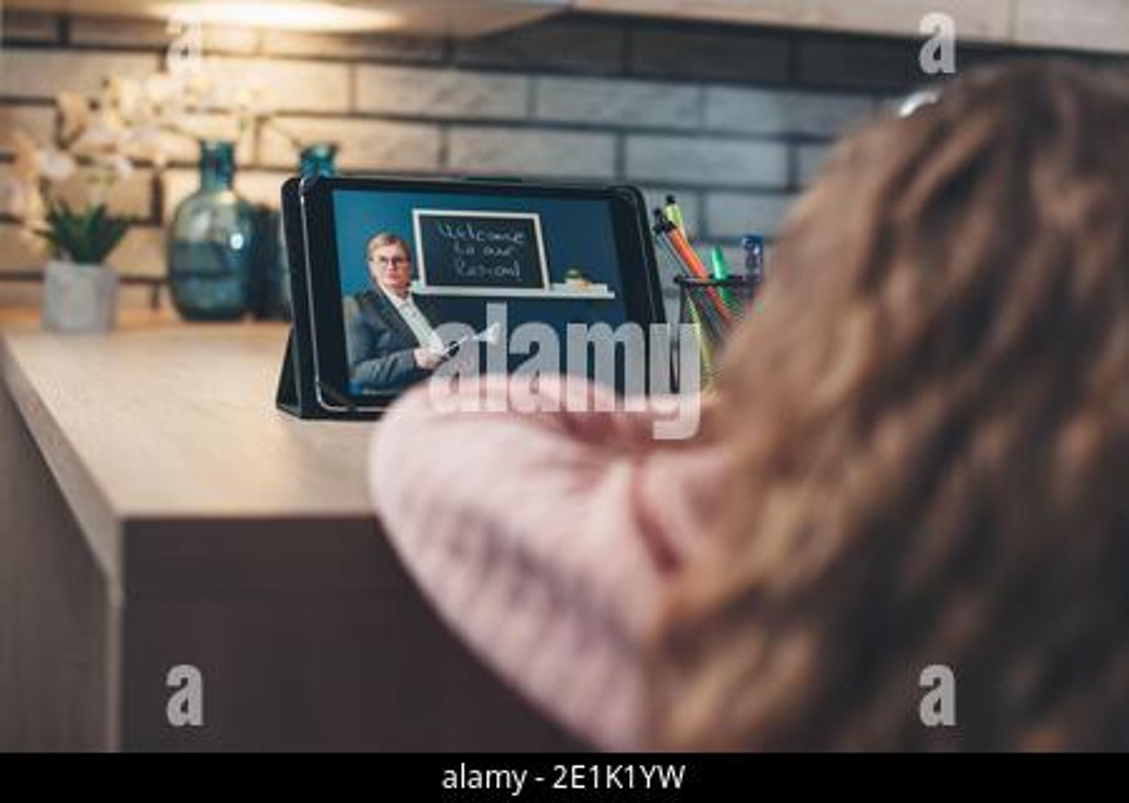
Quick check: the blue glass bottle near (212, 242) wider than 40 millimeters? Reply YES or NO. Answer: YES.
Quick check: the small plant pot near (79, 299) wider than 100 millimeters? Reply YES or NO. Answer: NO.
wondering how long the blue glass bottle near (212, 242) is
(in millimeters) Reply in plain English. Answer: The overall length of the blue glass bottle near (212, 242) works out to 185 millimeters.
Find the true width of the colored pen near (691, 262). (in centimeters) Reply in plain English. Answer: The true width of the colored pen near (691, 262) is 1.0 centimeters.
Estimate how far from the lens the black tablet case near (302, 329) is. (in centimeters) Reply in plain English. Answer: Looking through the camera, the black tablet case near (302, 329) is about 210.5 centimeters away.
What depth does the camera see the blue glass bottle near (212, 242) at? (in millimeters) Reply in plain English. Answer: Along the camera's viewing axis, the blue glass bottle near (212, 242) is 3020 millimeters out.
